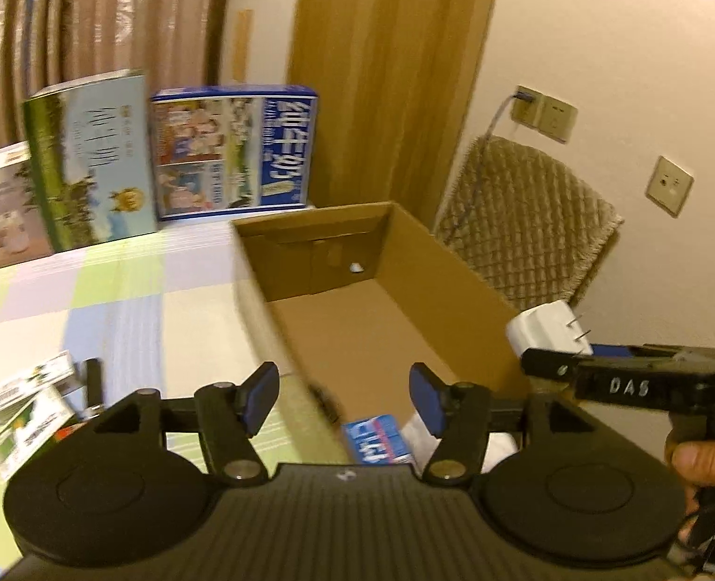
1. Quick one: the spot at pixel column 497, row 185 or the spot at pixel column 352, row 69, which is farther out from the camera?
the spot at pixel column 497, row 185
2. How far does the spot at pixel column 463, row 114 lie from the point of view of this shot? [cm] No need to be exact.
about 83 centimeters
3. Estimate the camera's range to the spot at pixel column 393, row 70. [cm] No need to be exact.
about 66 centimeters
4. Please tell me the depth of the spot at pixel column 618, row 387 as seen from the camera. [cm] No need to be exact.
about 13 centimeters
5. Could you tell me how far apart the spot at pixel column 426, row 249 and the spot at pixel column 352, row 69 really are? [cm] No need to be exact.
about 46 centimeters
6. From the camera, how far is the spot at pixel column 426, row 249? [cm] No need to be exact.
about 41 centimeters
